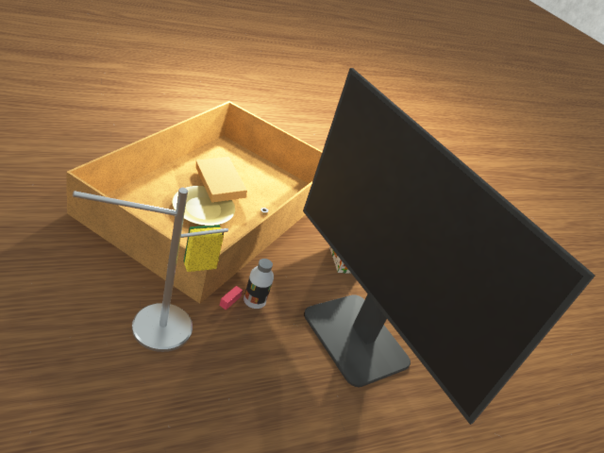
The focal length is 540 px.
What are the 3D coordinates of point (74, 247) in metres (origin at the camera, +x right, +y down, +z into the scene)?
(-0.502, 0.047, 1.192)

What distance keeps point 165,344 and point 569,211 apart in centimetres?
152.6

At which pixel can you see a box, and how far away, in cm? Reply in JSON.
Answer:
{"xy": [221, 179], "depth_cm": 144.6}

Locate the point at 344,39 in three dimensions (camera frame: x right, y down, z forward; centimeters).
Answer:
(21.7, -94.7, 273.5)

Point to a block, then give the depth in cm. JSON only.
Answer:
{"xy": [230, 297], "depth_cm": 116.6}

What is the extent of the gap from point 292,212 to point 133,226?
1.345ft

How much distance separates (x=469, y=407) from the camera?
0.938 m

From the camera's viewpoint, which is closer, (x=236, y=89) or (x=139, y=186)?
(x=139, y=186)

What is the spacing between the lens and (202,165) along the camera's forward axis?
58.46 inches

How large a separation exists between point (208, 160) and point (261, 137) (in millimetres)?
210

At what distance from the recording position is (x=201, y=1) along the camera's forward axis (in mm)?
2619

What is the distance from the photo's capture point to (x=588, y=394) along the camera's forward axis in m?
1.253

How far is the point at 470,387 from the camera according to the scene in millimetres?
930

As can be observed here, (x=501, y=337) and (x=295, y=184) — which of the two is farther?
(x=295, y=184)

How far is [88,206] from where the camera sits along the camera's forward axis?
1212 millimetres

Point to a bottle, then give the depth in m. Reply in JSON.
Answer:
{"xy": [259, 284], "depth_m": 1.145}

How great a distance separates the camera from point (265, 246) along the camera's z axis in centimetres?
134.9

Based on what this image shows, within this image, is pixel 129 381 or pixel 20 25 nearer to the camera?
pixel 129 381

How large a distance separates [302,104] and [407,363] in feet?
3.849

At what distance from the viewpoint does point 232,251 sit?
3.840 feet

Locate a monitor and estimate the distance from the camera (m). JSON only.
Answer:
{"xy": [428, 258], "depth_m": 0.968}
